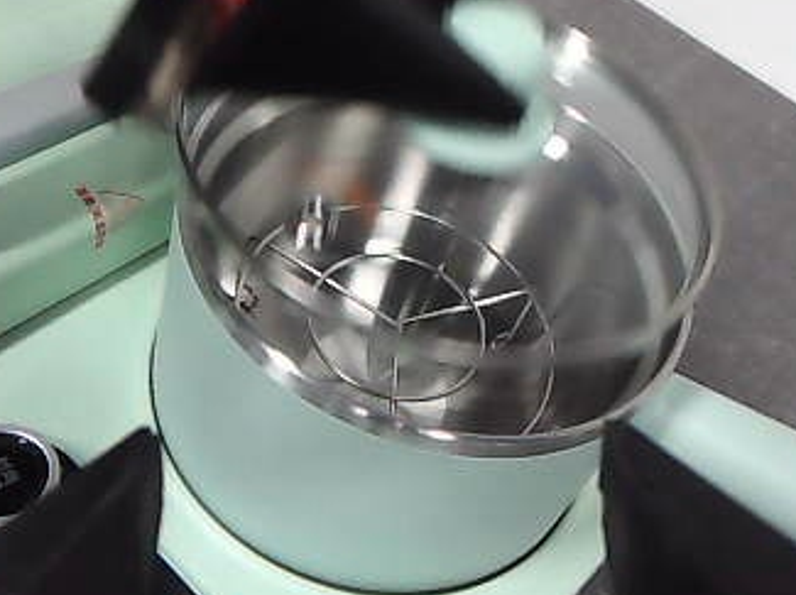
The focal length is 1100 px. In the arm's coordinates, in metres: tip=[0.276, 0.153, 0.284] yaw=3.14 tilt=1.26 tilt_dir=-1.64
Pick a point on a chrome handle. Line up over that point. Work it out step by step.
Chrome handle: pixel (20, 121)
Going straight down, the gripper lands: below the picture
Gap right in the picture ~ -0.085 m
Gap up in the picture ~ 0.191 m
Picture right, in the arm's axes = (cos(yaw), sin(yaw)) = (cos(3.14), sin(3.14)) = (-1.000, 0.002)
Picture up, in the arm's axes = (-sin(yaw), cos(yaw)) = (-0.002, -1.000)
Move = gap right * picture right + gap up * picture up = -0.085 * (-1.000, 0.002) + 0.191 * (-0.002, -1.000) = (0.085, -0.191) m
Goal = tip + move = (0.276, 0.153) + (0.085, -0.191) = (0.361, -0.038) m
Length of the move = sqrt(0.085**2 + (-0.191)**2) = 0.209 m
Lined up to begin with (within 0.02 m)? 0.209 >= 0.02, so no
